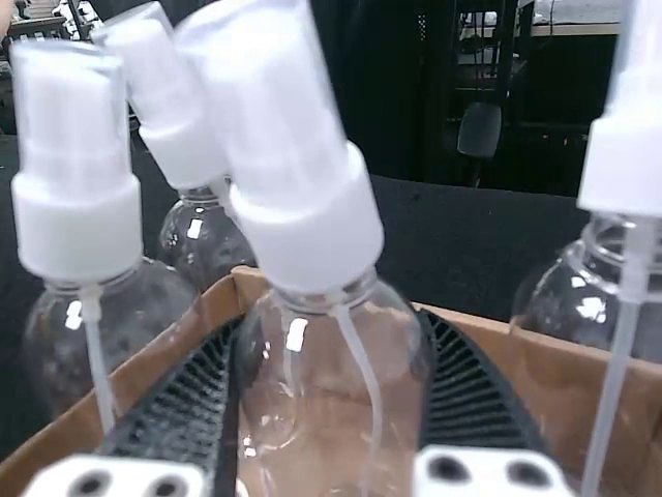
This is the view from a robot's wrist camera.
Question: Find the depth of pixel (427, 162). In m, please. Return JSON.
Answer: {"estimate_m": 0.616}

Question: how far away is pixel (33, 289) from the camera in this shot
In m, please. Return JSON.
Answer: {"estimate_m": 0.258}

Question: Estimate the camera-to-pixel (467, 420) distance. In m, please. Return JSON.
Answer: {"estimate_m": 0.087}

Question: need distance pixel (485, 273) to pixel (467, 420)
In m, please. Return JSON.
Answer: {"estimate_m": 0.168}

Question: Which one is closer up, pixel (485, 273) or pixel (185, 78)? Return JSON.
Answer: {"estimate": "pixel (185, 78)"}

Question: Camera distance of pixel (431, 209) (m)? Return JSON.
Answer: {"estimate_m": 0.302}

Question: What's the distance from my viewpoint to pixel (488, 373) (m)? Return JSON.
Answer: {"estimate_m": 0.098}

